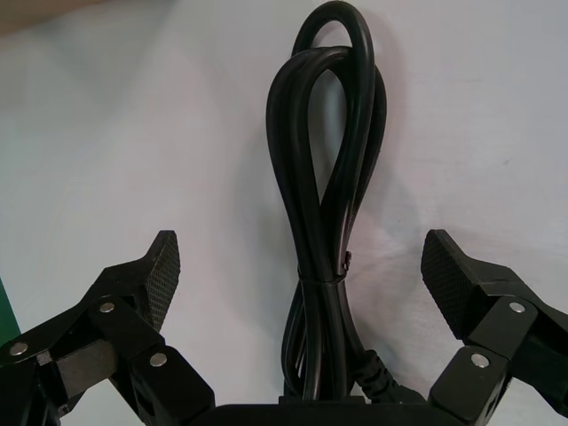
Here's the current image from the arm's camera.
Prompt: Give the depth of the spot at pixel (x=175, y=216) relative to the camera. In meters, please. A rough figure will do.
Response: 0.22

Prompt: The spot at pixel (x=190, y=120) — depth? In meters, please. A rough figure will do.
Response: 0.20

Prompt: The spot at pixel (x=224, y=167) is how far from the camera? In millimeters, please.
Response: 197

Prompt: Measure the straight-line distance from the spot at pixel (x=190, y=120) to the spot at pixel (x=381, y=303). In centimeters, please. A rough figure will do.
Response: 13

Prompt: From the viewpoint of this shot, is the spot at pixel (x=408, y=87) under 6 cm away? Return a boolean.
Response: false

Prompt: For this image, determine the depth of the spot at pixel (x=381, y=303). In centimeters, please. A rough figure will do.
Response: 19

